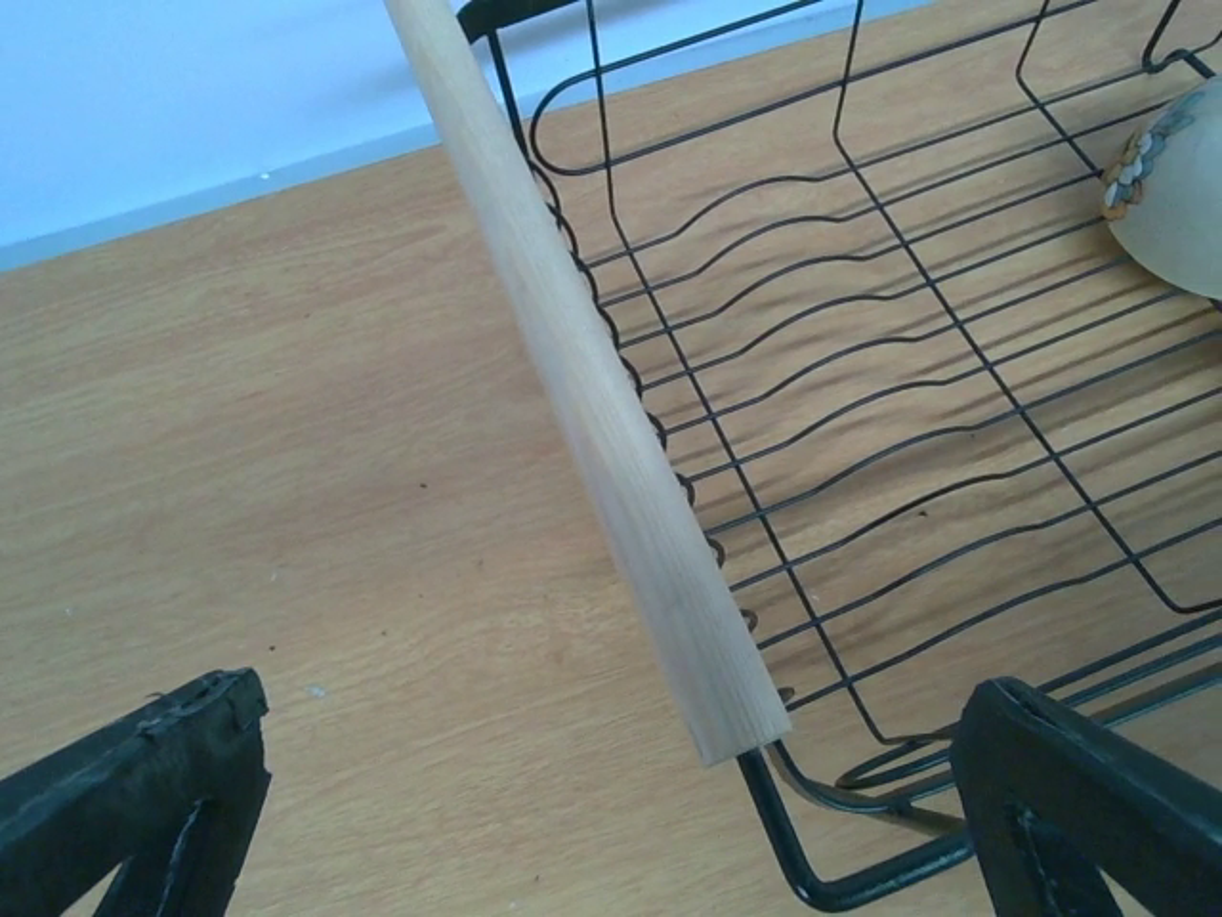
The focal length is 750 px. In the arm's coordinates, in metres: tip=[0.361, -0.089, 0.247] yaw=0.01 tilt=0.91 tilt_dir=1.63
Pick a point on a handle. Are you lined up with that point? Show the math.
Handle: at (732, 707)
Spot straight below the gripper: (644, 786)
Gap right in the picture ≈ 0.019 m
Gap up in the picture ≈ 0.006 m
Picture right, in the arm's axes = (cos(yaw), sin(yaw)) = (cos(0.01), sin(0.01)) = (1.000, 0.010)
Picture up, in the arm's axes = (-sin(yaw), cos(yaw)) = (-0.010, 1.000)
Move = gap right × picture right + gap up × picture up = 0.019 × (1.000, 0.010) + 0.006 × (-0.010, 1.000) = (0.019, 0.006) m
New position = tip + move = (0.361, -0.089) + (0.019, 0.006) = (0.380, -0.083) m
Length of the move = √(0.019² + 0.006²) = 0.01992 m
Lined up (within 0.02 m)? 0.01992 < 0.02, so yes
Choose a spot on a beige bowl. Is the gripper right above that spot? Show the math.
Beige bowl: at (1165, 182)
Spot straight below the gripper: (644, 786)
Gap right in the picture ≈ 0.251 m
Gap up in the picture ≈ 0.262 m
Picture right, in the arm's axes = (cos(yaw), sin(yaw)) = (cos(0.01), sin(0.01)) = (1.000, 0.010)
Picture up, in the arm's axes = (-sin(yaw), cos(yaw)) = (-0.010, 1.000)
Move = gap right × picture right + gap up × picture up = 0.251 × (1.000, 0.010) + 0.262 × (-0.010, 1.000) = (0.248, 0.265) m
New position = tip + move = (0.361, -0.089) + (0.248, 0.265) = (0.609, 0.176) m
Length of the move = √(0.248² + 0.265²) = 0.363 m
Lined up (within 0.02 m)? 0.363 ≥ 0.02, so no
